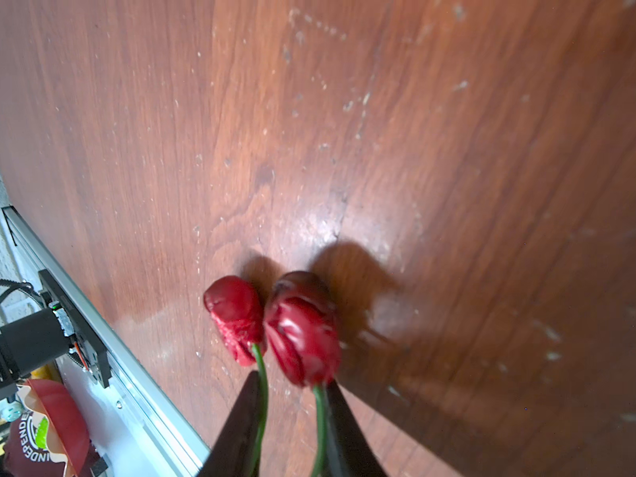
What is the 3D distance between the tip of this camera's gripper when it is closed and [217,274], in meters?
0.059

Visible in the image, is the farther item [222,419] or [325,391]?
[222,419]

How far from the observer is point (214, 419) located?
178 millimetres

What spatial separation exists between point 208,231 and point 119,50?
9.1cm

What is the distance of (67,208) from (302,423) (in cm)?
27.5

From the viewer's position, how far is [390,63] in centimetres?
6.3

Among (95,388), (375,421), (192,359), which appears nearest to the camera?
(375,421)

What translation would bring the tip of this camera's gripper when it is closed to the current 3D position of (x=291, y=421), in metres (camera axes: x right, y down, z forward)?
(-0.002, 0.032, 0.032)

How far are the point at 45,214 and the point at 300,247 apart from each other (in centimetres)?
36.7

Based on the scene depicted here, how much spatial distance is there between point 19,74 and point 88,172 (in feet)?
0.416

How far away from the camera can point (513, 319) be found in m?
0.066

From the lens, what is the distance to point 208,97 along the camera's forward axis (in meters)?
0.095

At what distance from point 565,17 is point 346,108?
0.040 metres

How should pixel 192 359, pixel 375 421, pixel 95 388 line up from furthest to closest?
pixel 95 388 > pixel 192 359 > pixel 375 421

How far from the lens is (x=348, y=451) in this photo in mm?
62

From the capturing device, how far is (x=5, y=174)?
0.356 meters

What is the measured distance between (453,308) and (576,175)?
0.116ft

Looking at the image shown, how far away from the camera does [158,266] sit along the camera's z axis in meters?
0.159

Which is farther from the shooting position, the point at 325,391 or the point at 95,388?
the point at 95,388

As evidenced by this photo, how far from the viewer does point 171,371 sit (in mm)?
197

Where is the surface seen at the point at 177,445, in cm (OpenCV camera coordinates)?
(-13.2, 18.1, 24.3)

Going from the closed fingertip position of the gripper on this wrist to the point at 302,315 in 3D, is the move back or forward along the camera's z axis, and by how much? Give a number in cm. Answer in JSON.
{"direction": "back", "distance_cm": 2.1}

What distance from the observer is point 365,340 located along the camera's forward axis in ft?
0.294

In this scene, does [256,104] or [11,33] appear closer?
[256,104]

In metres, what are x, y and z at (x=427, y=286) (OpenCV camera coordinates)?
(0.028, 0.012, 0.074)

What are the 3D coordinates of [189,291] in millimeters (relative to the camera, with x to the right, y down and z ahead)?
(-74, 28, 147)

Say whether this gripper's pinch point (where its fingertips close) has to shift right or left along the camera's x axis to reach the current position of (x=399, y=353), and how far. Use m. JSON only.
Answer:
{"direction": "right", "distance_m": 0.035}
